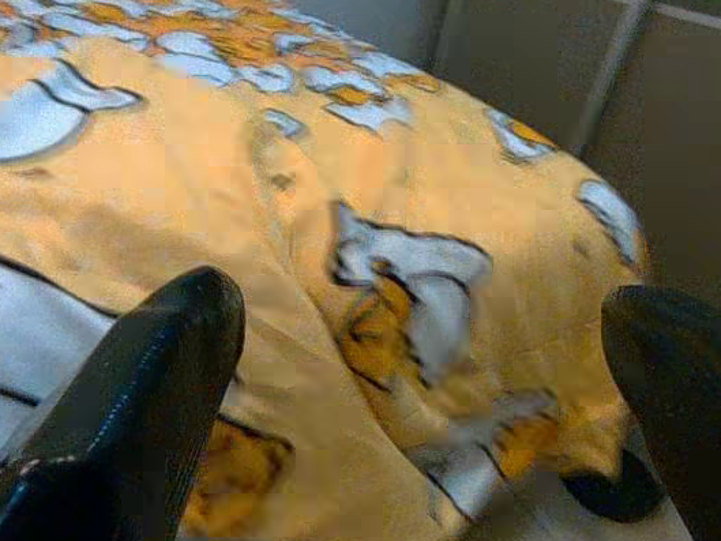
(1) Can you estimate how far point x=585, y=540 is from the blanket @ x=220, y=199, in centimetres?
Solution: about 86.9 cm
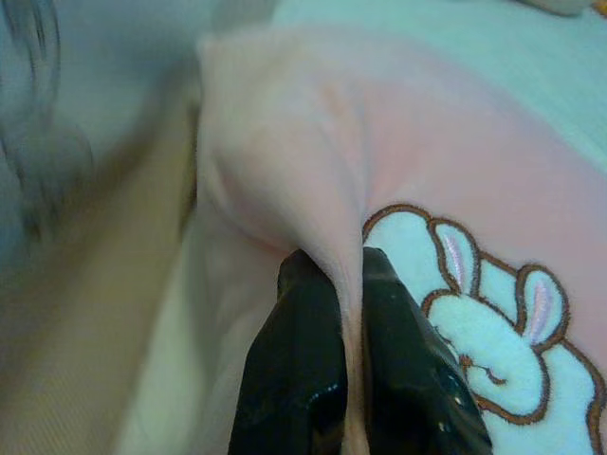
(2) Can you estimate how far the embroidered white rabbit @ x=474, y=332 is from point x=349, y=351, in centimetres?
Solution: about 5.4 cm
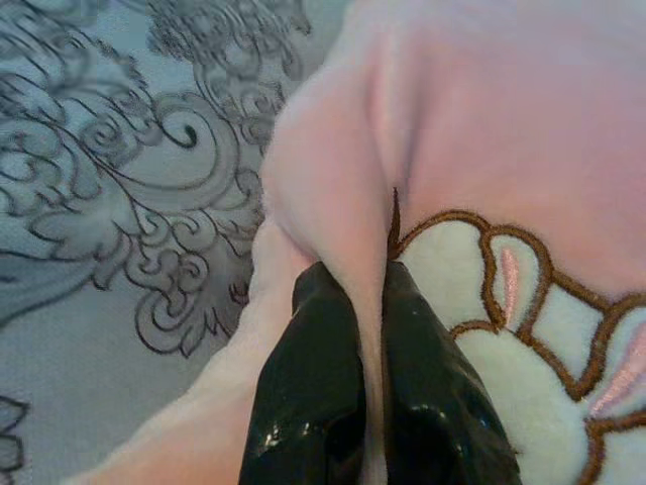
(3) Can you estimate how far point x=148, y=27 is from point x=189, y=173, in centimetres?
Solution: about 8.7 cm
